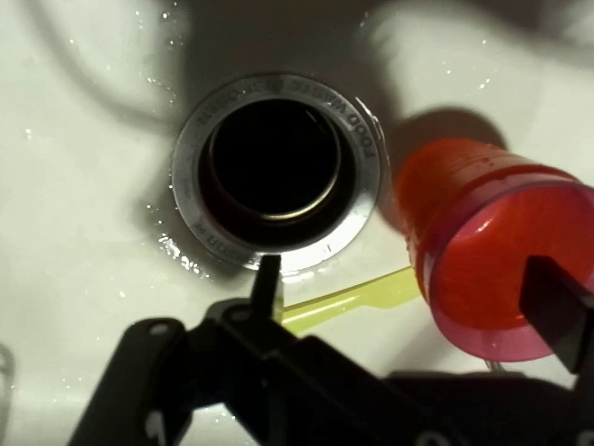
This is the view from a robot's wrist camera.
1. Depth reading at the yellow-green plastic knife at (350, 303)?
28.2 cm.
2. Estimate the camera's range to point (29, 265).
24.9 cm.
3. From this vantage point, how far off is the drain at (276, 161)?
25.4 cm.
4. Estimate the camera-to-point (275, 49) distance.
21.9 cm.
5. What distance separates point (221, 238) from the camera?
26.0 cm.
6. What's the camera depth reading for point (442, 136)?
24.4 cm.
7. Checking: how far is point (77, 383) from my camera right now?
28.0 cm.
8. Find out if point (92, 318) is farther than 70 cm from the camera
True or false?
False.
